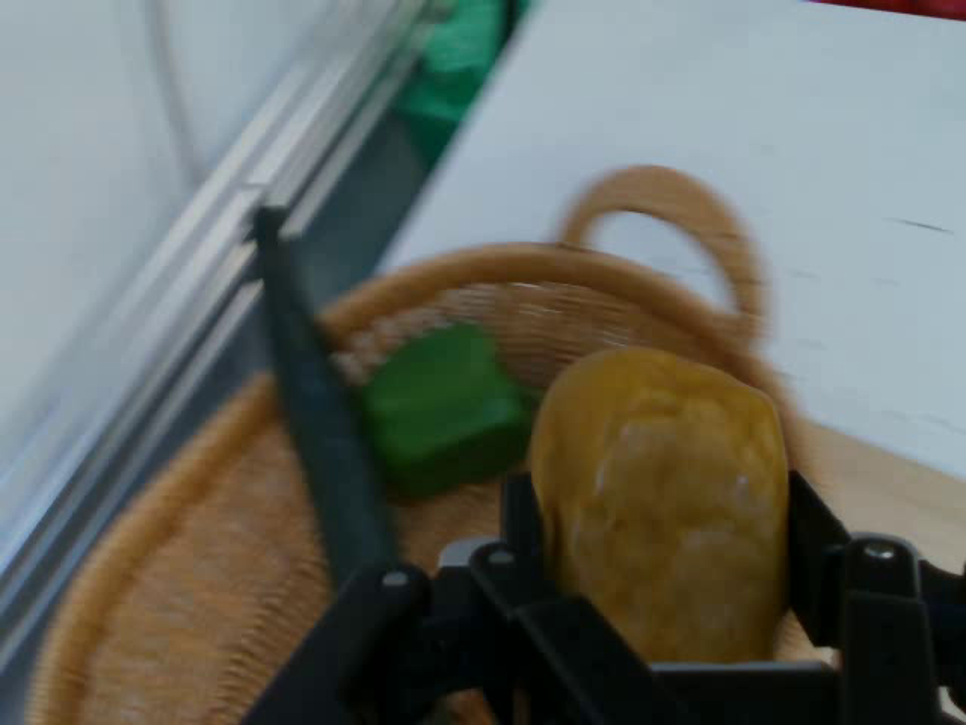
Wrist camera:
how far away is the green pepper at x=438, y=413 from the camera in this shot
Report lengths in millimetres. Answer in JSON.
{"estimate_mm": 421}
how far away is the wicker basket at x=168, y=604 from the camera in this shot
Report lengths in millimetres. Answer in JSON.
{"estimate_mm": 427}
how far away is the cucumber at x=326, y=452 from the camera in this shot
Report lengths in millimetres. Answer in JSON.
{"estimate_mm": 404}
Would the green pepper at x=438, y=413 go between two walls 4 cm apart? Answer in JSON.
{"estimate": false}
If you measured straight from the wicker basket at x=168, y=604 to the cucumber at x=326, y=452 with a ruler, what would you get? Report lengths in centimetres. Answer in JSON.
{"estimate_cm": 11}
